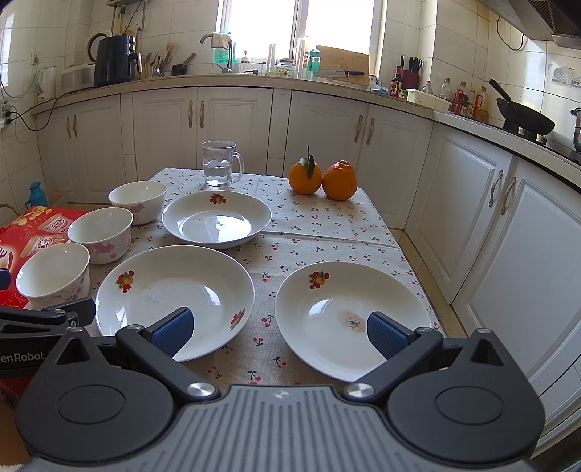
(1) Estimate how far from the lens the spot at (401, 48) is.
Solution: 1.29 m
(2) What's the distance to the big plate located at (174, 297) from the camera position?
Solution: 0.30 m
